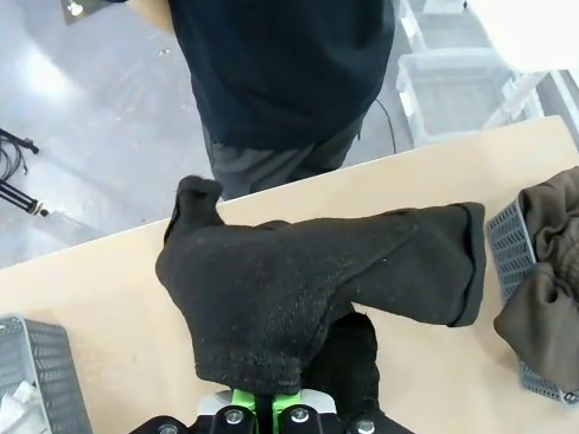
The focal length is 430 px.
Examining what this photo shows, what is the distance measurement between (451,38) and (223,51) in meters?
1.605

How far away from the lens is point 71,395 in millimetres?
523

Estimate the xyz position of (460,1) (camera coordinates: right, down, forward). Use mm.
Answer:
(807, -992, 1703)

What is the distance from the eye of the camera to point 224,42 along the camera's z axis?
48.8cm

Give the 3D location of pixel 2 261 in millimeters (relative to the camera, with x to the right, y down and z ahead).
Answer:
(-1185, 179, 1494)

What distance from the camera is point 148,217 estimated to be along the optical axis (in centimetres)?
153.2

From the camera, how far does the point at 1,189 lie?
128.7 centimetres

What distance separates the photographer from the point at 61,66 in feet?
5.653

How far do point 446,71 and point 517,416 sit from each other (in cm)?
146.4

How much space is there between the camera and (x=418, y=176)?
0.639 metres

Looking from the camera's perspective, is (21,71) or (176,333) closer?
(176,333)

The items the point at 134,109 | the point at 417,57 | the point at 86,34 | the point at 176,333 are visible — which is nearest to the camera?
the point at 176,333

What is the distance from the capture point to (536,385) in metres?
0.513

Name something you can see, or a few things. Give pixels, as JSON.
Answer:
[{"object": "black garment", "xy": [292, 288]}]

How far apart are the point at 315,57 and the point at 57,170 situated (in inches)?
56.97

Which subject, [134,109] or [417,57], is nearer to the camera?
[417,57]

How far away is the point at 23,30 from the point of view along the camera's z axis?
5.918ft

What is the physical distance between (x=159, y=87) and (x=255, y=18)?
1350mm
